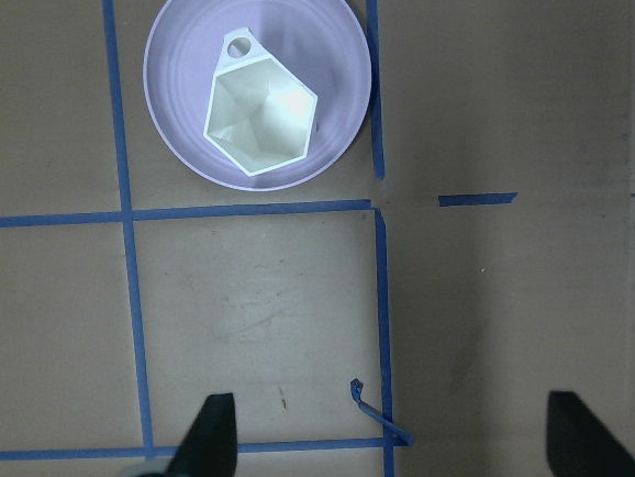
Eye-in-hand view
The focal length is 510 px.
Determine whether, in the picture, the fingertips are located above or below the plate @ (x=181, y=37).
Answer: The fingertips appear below the plate @ (x=181, y=37) in the picture.
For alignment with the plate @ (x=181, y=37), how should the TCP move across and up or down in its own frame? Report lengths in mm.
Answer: The gripper should go 166 mm to the left and 183 mm up.
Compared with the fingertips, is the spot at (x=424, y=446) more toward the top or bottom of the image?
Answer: The spot at (x=424, y=446) is closer to the bottom edge than the fingertips.
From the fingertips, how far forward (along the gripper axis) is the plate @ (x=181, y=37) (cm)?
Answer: Estimated 31.3 cm.
